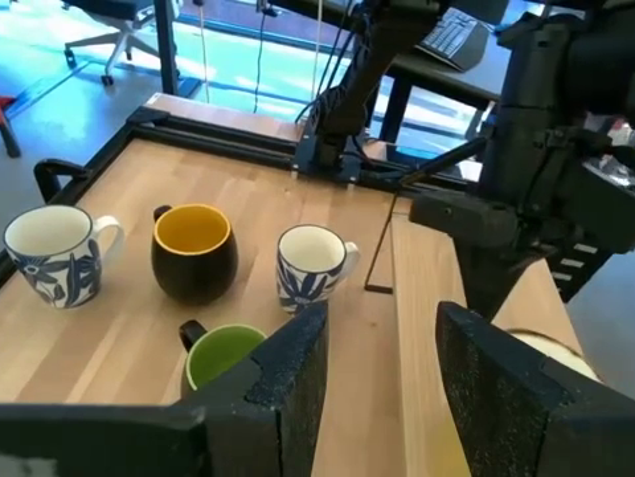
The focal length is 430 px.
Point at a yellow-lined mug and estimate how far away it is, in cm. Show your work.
Position in the image: (188, 282)
Endpoints: (194, 204), (194, 304)
Size in the image = 304 − 204 = 100 px
Real size ≈ 12.5 cm
Depth = focal length × real size / size in the image = 430 × 12.5 / 100 = 53.8 cm
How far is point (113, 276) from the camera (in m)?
0.577
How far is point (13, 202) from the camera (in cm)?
178.3
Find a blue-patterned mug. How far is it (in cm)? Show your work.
Position in the image: (50, 237)
Endpoints: (36, 292), (78, 208)
Size in the image = √((78 − 36)² + (292 − 208)²) = 94 px
Real size ≈ 10.6 cm
Depth = focal length × real size / size in the image = 430 × 10.6 / 94 = 48.5 cm
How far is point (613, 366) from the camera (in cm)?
172.2
